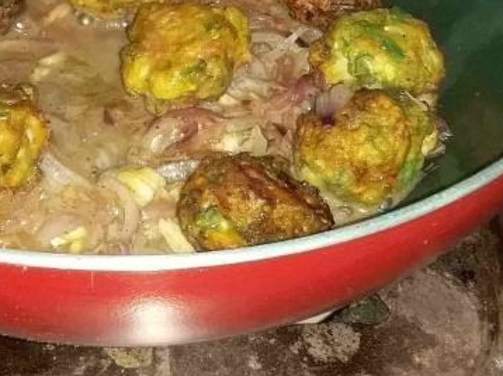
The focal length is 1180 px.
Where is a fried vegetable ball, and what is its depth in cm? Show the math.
Position in the image: (246, 204)
Endpoints: (179, 201), (329, 208)
Apparent size = √((329 - 179)² + (208 - 201)²) = 150 px
Actual size ≈ 4.7 cm
Depth = focal length · actual size / apparent size = 1180 · 4.7 / 150 = 37.0 cm
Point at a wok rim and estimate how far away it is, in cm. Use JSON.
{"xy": [117, 260], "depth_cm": 27.7}
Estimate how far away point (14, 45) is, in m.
0.479
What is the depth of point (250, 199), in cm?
36.7
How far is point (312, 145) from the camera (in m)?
0.402
